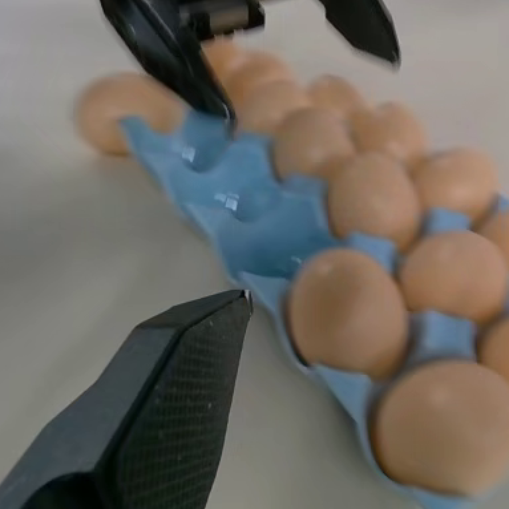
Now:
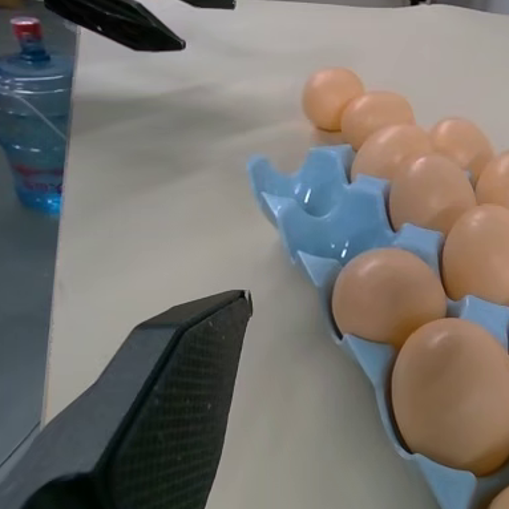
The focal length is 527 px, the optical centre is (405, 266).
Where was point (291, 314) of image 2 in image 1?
[185, 267]
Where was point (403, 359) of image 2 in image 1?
[298, 289]
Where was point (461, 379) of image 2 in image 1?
[352, 301]
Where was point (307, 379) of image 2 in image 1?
hidden
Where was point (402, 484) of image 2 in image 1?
[306, 402]
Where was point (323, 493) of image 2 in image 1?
[235, 417]
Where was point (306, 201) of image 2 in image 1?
[188, 159]
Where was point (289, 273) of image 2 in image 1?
[177, 229]
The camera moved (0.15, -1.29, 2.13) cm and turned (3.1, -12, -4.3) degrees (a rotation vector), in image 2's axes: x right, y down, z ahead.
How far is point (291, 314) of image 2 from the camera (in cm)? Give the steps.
Match in image 1: (185, 267)
Lens distortion: small
With the camera's turn undone = (185, 267) rotated by (-3.1, 12, 4.3) degrees = (305, 283)
Shift in y = 283 - 314 = -31 px
Pixels from centre = 283 - 266 = 17 px
Depth = (focal length * move down - pixels from centre * move ahead) / shift = (527 * (-1.29) - 17 * 2.13) / (-31) = (-679.83 - 36.21) / (-31) = -716.04 / (-31) = 23.1 cm
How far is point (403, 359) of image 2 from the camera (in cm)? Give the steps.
Match in image 1: (298, 289)
Lens distortion: small
With the camera's turn undone = (298, 289) rotated by (-3.1, 12, 4.3) degrees = (407, 313)
Shift in y = 313 - 359 = -46 px
Pixels from centre = 313 - 266 = 47 px
Depth = (focal length * move down - pixels from centre * move ahead) / shift = (527 * (-1.29) - 47 * 2.13) / (-46) = (-679.83 - 100.11) / (-46) = -779.94 / (-46) = 17.0 cm
